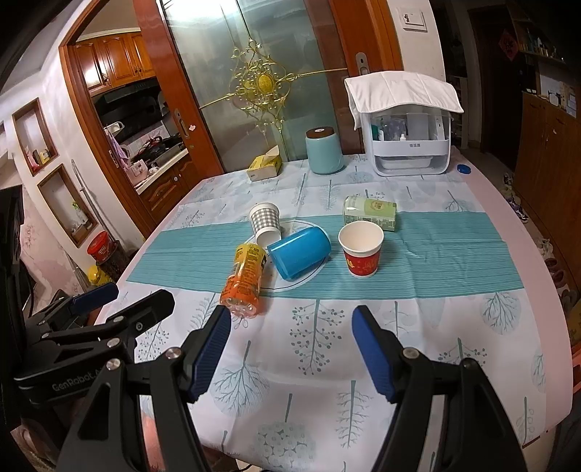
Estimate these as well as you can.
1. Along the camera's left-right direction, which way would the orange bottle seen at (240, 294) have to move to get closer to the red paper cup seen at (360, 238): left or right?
right
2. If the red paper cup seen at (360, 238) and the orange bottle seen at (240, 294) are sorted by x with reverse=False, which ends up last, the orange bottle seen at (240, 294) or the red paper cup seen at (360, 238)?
the red paper cup
